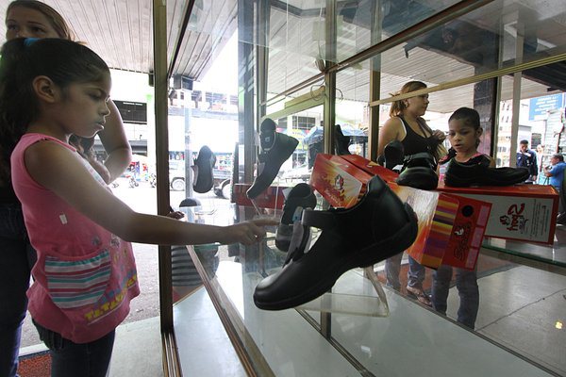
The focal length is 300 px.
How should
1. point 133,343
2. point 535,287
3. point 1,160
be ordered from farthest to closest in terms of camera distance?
1. point 133,343
2. point 535,287
3. point 1,160

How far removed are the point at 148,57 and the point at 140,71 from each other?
564mm

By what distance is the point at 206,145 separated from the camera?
1546 mm

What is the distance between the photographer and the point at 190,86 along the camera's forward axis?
1.98 meters

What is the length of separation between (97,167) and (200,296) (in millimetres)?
844

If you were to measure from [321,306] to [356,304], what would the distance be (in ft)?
0.26

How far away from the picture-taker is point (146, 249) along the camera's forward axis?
8.65ft

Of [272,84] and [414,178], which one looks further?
[272,84]

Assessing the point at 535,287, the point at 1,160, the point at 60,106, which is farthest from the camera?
the point at 535,287

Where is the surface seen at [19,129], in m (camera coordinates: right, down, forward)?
(-0.48, -0.11, 0.54)

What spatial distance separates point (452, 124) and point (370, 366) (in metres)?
0.39

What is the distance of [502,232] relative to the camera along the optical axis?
268 mm

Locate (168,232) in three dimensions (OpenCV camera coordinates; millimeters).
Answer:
(-157, 60, 409)

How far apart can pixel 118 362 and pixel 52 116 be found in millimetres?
1074

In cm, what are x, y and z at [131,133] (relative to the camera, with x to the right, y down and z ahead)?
(-211, -77, 415)

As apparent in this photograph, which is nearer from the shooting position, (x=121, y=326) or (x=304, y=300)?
(x=304, y=300)

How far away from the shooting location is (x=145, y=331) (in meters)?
1.38

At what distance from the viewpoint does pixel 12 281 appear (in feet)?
2.35

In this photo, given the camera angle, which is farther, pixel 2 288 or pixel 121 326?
pixel 121 326

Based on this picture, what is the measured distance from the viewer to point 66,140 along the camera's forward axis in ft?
1.84

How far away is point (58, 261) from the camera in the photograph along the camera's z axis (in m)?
0.52

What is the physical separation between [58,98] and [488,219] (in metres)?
0.63

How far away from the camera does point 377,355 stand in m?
0.50
